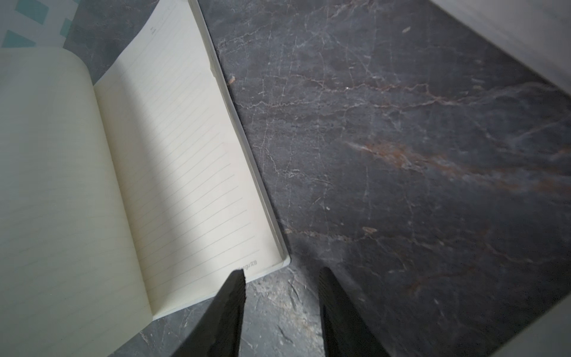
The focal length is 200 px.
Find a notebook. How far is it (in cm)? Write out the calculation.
Position in the image: (135, 208)
Edge pixels: (66, 50), (150, 322)
Span in pixels = sqrt((150 - 66)**2 + (322 - 50)**2) = 285 px
True span ~ 25.4 cm
Distance = focal length * true span / span in pixels = 200 * 25.4 / 285 = 17.8 cm
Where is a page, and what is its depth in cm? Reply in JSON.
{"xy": [199, 223], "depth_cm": 15.3}
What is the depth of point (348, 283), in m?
0.106
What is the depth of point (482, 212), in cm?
8.8
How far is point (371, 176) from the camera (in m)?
0.109
